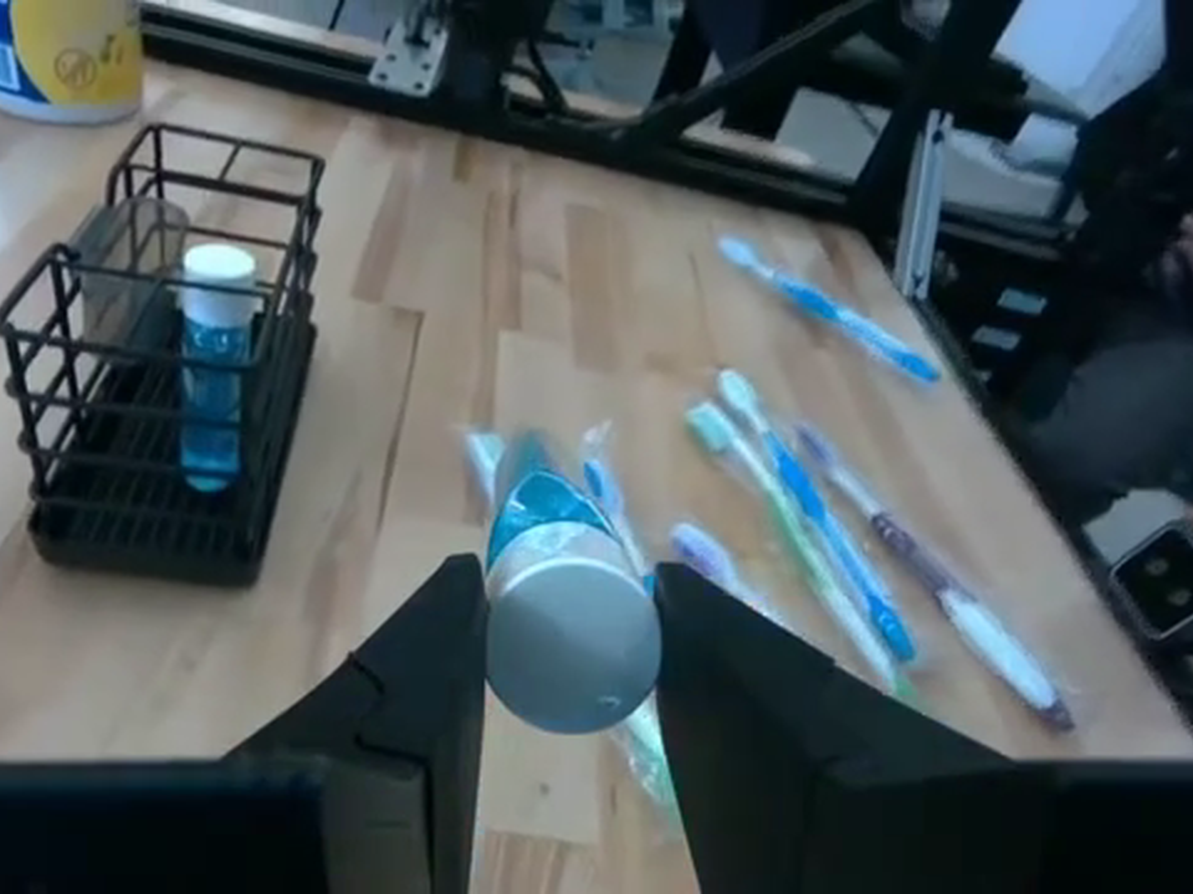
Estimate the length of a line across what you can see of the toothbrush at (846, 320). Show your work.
Physical size ≈ 19.0 cm
Edge pixels: (719, 240), (937, 378)
Size in pixels = √((937 - 719)² + (378 - 240)²) = 258 px
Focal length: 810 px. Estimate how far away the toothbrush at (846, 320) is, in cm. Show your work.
Depth = focal length × physical size / size in pixels = 810 × 19.0 / 258 = 59.7 cm
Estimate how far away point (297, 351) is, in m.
0.371
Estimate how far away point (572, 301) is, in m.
0.509
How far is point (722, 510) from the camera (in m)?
0.389
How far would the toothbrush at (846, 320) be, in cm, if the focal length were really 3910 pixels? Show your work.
Depth = focal length × physical size / size in pixels = 3910 × 19.0 / 258 = 287.9 cm
